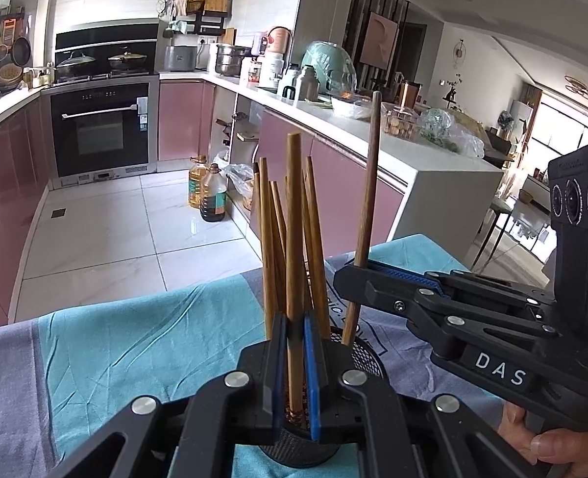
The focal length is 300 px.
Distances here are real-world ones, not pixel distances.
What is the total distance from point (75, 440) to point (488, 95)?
6.356 meters

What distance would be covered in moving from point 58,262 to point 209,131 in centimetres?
139.4

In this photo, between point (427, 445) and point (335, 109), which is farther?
point (335, 109)

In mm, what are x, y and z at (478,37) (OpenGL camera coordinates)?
(3112, 3404, -3505)

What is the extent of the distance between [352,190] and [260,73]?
1.203 metres

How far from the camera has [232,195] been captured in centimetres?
187.6

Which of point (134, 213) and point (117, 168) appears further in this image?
point (117, 168)

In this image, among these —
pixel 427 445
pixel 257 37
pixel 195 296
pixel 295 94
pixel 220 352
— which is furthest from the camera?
pixel 257 37

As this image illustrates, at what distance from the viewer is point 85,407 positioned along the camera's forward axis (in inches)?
7.99

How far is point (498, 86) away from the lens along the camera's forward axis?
428.7 cm

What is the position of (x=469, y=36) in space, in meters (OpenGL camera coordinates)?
(2.874, 3.334, -3.489)

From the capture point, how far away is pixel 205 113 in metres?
2.118

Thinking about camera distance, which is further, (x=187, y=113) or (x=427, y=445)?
(x=187, y=113)

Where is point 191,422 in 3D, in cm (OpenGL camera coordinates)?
(-2.5, -4.4, -6.0)

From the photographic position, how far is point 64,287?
1.160 meters

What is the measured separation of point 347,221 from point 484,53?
530.6cm

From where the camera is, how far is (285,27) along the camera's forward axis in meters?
1.460

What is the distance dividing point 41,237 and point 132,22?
181.7 centimetres

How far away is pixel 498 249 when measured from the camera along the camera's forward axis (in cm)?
260.8

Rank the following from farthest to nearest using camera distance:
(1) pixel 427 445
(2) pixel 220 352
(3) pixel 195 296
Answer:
(3) pixel 195 296, (2) pixel 220 352, (1) pixel 427 445

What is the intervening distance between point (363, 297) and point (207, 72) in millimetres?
2379

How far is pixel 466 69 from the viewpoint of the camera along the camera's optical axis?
3.835 m

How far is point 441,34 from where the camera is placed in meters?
3.401
